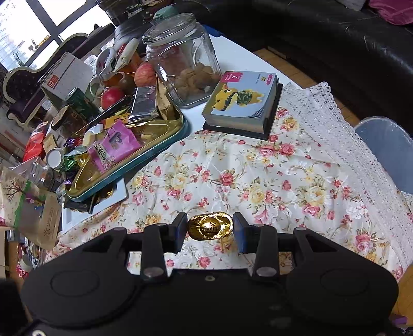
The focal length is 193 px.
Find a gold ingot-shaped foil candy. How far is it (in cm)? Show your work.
Location: (209, 225)
Edge pixels: (208, 213), (211, 240)
Size in pixels = √((211 - 208)² + (240 - 213)²) = 27 px
Actual size ≈ 2.0 cm
Depth = focal length · actual size / size in pixels = 193 · 2.0 / 27 = 14.3 cm
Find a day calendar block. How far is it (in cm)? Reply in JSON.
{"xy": [242, 101], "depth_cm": 32.6}
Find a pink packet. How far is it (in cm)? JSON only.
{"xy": [113, 147], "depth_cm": 34.1}
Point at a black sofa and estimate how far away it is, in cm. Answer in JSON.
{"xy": [335, 38], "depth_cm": 40.8}
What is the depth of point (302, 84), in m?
0.737
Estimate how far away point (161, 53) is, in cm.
30.4
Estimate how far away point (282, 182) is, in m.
0.276
